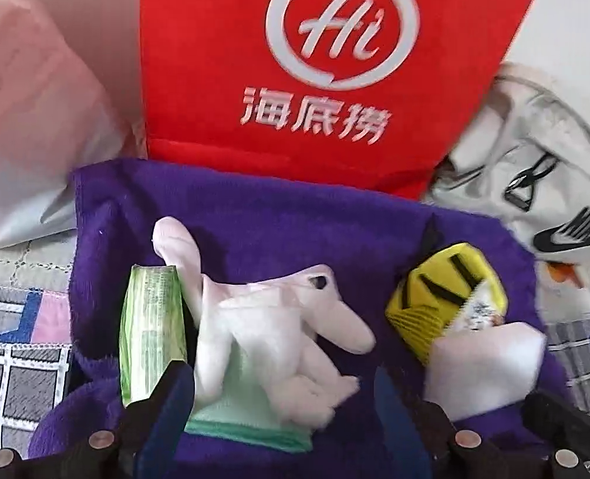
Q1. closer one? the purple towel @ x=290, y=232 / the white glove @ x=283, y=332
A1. the white glove

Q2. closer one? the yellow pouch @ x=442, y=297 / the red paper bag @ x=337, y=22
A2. the red paper bag

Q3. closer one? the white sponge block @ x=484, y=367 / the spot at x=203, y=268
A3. the white sponge block @ x=484, y=367

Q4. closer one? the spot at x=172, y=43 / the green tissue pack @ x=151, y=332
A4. the green tissue pack @ x=151, y=332

